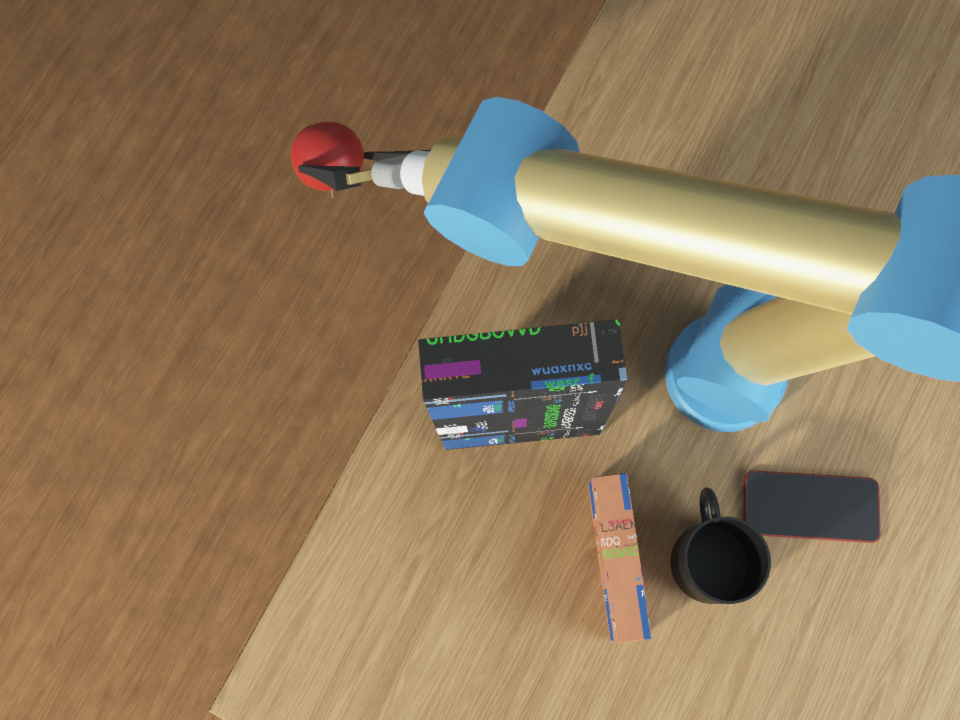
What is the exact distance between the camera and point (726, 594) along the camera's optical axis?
1.146 m

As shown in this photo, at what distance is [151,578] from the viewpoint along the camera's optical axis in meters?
2.050

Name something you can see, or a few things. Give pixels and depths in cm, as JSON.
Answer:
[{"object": "phone", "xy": [812, 506], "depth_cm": 116.2}, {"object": "mug", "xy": [720, 557], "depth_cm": 115.6}]

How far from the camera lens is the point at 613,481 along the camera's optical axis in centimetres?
110.0

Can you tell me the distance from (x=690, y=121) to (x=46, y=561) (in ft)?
5.152

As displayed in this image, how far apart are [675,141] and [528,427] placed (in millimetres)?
444

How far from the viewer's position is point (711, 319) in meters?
1.090

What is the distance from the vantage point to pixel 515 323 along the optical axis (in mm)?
1234

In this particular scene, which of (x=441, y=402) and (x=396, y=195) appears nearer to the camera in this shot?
(x=441, y=402)

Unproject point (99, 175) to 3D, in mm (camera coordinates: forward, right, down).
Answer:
(2266, -857, -416)

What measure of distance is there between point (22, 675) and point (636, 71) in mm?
1663

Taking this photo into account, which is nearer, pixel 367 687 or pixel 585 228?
pixel 585 228

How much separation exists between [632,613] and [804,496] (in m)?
0.260

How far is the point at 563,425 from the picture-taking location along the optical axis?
3.639 feet

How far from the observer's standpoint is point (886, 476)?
1.175 m

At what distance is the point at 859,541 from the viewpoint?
3.778 ft

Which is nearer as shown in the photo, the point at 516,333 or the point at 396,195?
the point at 516,333

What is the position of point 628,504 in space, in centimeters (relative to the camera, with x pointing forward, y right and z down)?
(109.3, 16.1, 15.7)
